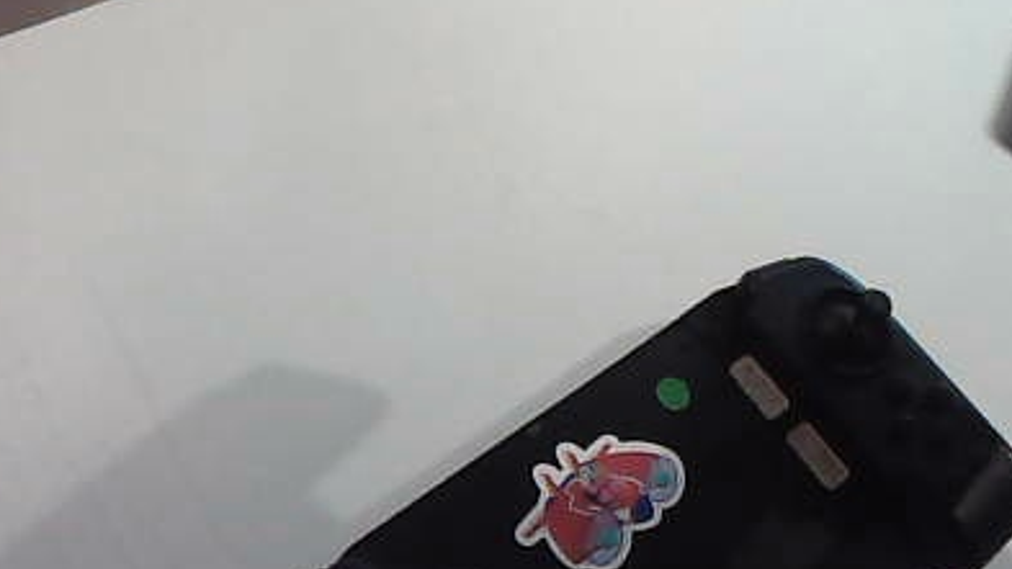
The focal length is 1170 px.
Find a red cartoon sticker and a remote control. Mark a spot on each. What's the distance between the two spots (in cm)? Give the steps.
Red cartoon sticker: at (609, 493), depth ≈ 31.8 cm
Remote control: at (773, 462), depth ≈ 33.5 cm
Gap in the image plane ≈ 4.8 cm
Depth gap = 33.5 - 31.8 = 1.7 cm
Total distance = √(gap in the image plane² + depth gap²) = √(4.8² + 1.7²) = 5.1 cm
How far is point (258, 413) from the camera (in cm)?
32.8
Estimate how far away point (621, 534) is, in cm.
31.2
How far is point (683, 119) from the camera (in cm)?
43.1
